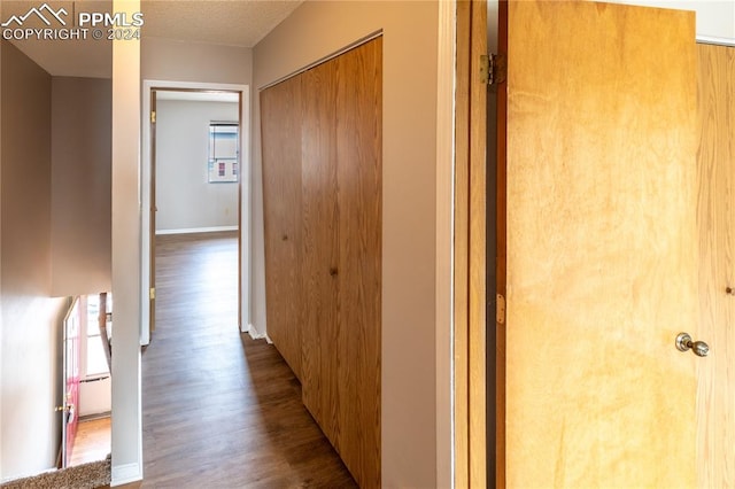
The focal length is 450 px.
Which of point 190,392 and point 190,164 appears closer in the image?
point 190,392

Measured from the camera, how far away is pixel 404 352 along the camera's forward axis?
1.65m

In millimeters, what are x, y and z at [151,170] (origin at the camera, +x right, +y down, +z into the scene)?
(-1788, -612, 3752)

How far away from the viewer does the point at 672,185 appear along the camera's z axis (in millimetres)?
1486

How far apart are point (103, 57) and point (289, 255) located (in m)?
1.47

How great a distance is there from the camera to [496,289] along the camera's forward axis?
55.8 inches

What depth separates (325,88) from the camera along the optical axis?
90.2 inches

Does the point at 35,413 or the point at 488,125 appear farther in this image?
the point at 35,413

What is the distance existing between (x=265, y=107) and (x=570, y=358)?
2938 millimetres

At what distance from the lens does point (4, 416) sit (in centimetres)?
217

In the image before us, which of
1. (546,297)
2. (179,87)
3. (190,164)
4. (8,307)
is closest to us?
(546,297)

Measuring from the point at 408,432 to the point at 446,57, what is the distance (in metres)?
1.27

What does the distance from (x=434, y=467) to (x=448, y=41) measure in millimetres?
1345

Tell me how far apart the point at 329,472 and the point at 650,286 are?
5.34 ft

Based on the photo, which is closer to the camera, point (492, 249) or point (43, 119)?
point (492, 249)

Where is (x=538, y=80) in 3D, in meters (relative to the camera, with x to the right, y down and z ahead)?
(0.51, -0.49, 1.35)

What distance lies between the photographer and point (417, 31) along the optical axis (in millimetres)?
1497

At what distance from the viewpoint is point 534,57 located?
52.8 inches

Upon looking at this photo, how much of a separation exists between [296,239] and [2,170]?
147 cm

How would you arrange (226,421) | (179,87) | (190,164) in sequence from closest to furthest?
(226,421) < (179,87) < (190,164)

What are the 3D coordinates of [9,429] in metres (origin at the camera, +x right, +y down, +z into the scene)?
(-1.72, 0.89, 2.19)

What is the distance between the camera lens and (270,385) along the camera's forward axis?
309 centimetres

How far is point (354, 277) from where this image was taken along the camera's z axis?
2.04 metres
